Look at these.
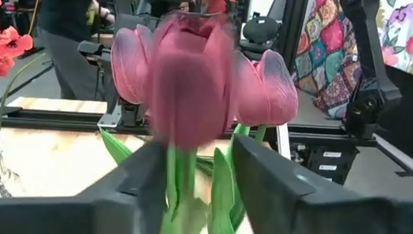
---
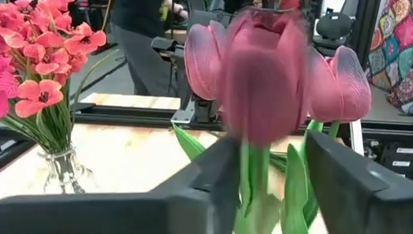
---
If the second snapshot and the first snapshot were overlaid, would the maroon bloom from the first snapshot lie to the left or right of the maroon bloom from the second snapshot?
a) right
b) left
b
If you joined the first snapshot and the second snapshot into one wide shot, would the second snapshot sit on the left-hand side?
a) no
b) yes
b
